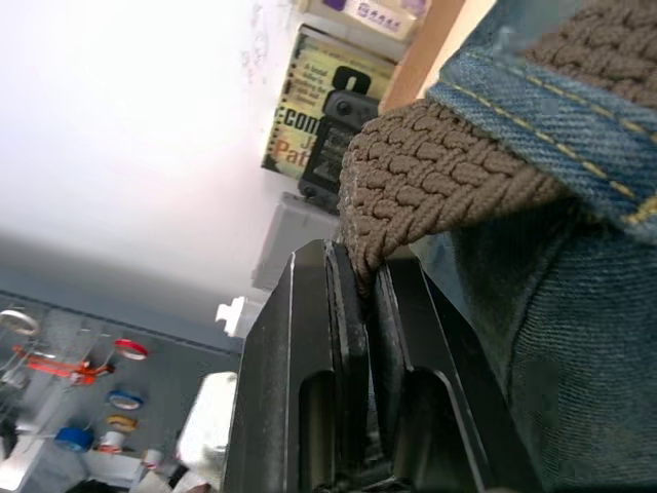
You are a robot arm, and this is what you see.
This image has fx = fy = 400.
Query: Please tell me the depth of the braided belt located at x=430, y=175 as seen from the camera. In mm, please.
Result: 70
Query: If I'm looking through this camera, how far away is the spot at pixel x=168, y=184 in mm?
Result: 846
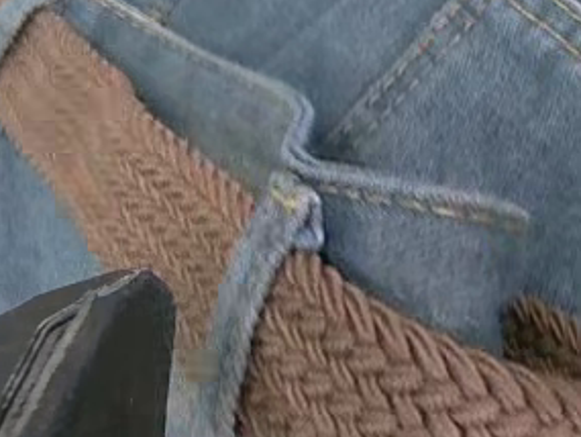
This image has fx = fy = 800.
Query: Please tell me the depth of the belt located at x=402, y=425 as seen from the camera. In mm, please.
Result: 103
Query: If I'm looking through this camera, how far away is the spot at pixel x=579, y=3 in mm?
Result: 140
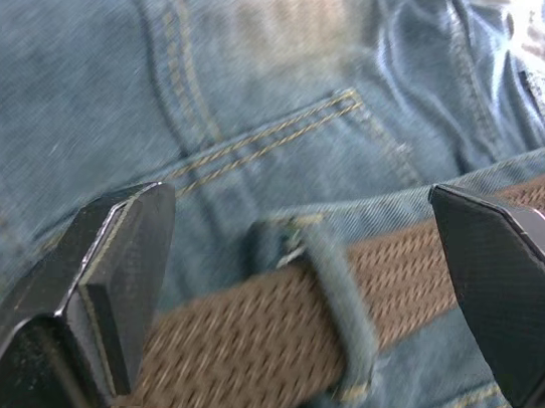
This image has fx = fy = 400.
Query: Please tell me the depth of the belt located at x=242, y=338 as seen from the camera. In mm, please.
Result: 98
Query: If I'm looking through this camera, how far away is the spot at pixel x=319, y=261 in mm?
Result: 111
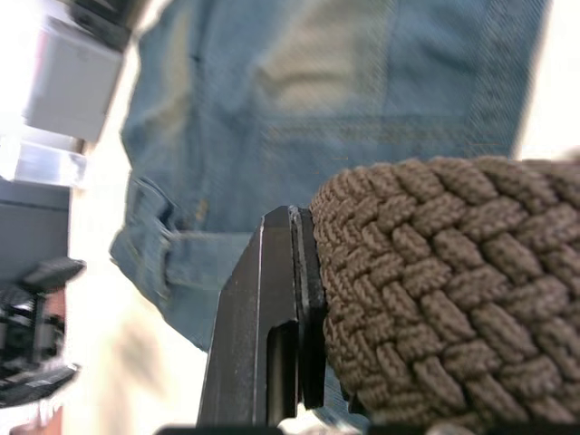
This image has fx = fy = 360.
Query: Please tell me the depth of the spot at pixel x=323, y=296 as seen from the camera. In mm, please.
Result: 62
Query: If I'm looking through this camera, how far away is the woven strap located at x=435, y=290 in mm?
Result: 55
